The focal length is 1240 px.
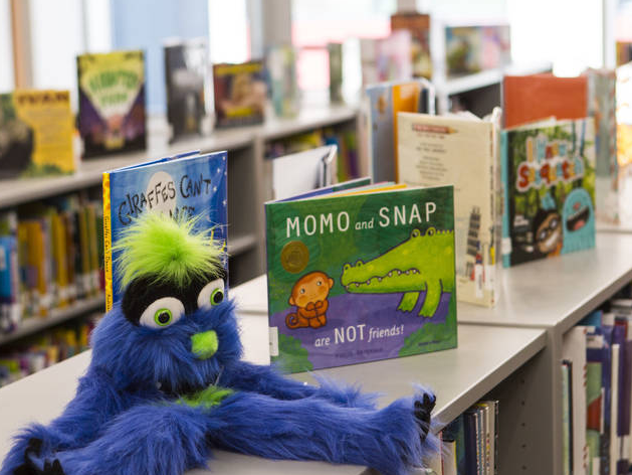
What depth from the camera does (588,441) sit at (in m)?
2.21

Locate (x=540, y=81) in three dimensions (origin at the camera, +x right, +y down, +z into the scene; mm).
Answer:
(504, -351, 2776)

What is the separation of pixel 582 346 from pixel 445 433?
48 cm

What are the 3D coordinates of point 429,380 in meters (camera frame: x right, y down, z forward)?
(0.15, 0.20, 1.68)

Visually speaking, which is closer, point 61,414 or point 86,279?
point 61,414

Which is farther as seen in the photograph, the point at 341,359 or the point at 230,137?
the point at 230,137

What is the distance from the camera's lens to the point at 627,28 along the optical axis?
780 cm

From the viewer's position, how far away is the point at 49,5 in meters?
5.96

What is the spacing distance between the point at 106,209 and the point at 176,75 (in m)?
2.90

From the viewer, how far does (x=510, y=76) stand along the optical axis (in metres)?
2.81

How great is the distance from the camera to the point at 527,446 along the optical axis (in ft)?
6.45

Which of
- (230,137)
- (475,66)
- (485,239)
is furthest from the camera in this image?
(475,66)

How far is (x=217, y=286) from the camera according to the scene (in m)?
1.49

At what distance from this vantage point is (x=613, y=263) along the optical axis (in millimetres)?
2395

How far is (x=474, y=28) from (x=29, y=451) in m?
4.76

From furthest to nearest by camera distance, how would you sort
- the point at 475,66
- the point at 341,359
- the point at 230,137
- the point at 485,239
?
the point at 475,66
the point at 230,137
the point at 485,239
the point at 341,359

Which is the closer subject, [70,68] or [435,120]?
[435,120]

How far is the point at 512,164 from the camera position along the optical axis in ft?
7.72

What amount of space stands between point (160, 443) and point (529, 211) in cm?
124

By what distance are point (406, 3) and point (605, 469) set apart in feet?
18.5

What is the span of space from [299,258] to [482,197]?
503 mm

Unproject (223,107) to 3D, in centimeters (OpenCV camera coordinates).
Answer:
(-34, -48, 454)

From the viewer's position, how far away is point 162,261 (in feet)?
4.69
